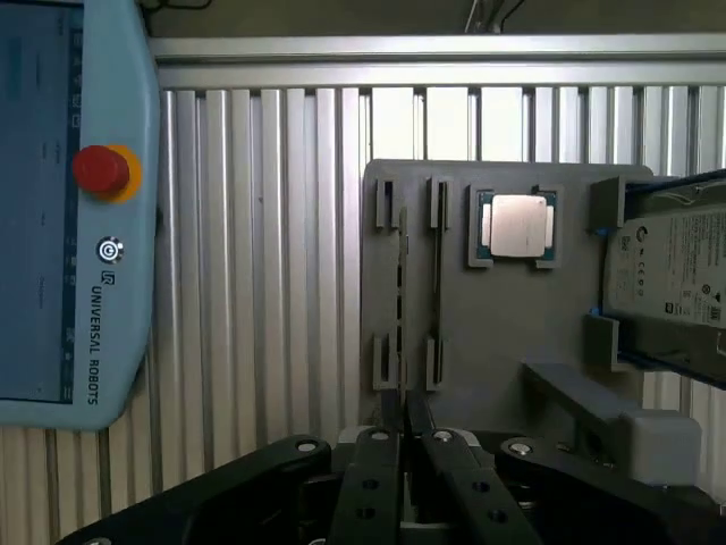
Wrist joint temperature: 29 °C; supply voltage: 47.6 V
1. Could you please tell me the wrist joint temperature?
The wrist joint temperature is 29 °C.
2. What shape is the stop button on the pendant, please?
The stop button is round.
3. I'm wondering how far the teach pendant at (68, 227) is from the point at (520, 225). [centimeters]
30.2cm.
4. Range to the teach pendant at (68, 227)? [centimeters]
29.2cm.
5. The point at (520, 225) is how far from the camera? [centimeters]
30.5cm.
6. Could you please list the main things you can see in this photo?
I can see a robot teach pendant, a grey fixture holding a processor and a hard drive, a slatted metal table and the black gripper.
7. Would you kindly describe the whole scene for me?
The camera looks down on a ridged metal work surface with a grey fixture carrying computer parts. A light blue Universal Robots pendant lies on the left, and the black gripper reaches in from the bottom edge.
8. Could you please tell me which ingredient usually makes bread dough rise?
Yeast is the ingredient that usually makes bread dough rise.
